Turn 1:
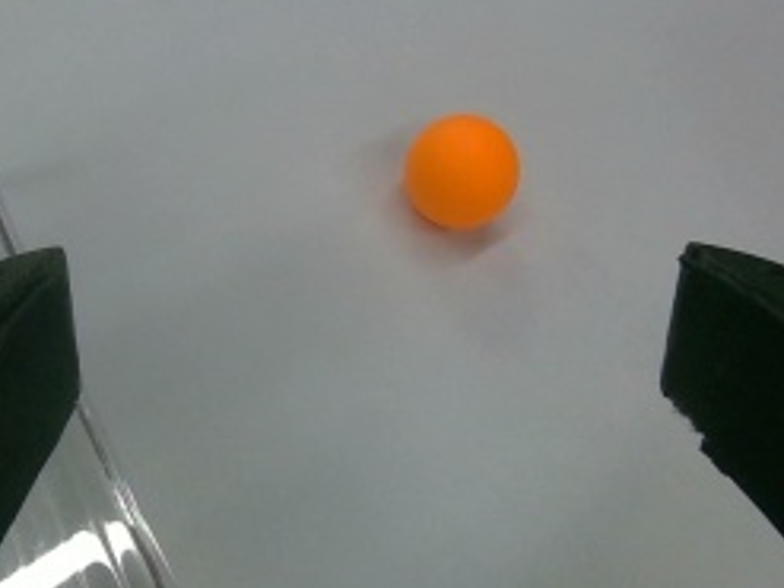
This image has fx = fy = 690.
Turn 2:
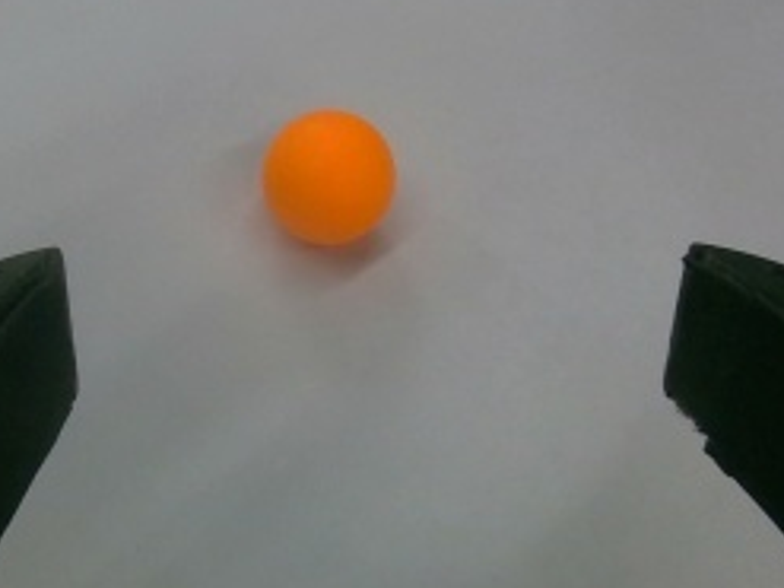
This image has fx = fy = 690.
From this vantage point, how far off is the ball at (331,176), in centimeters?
19.3

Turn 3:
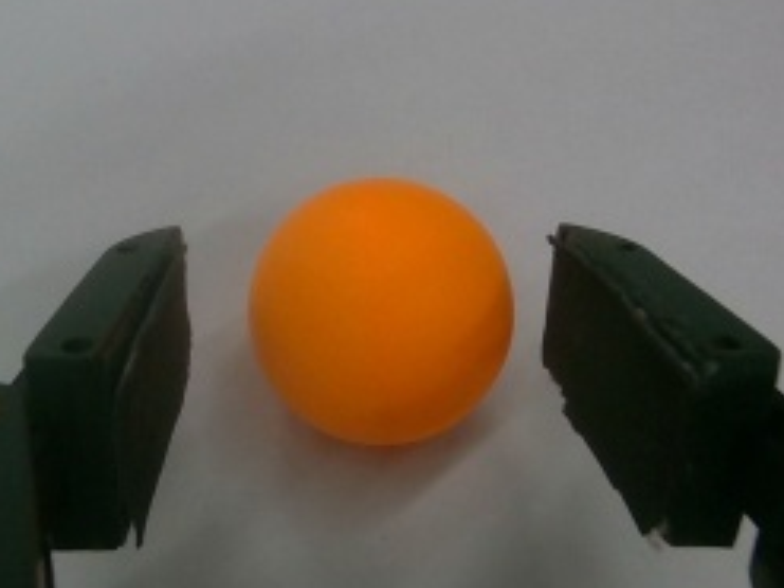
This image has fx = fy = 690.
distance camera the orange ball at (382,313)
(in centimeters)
9.3

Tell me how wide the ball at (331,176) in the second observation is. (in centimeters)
3.9

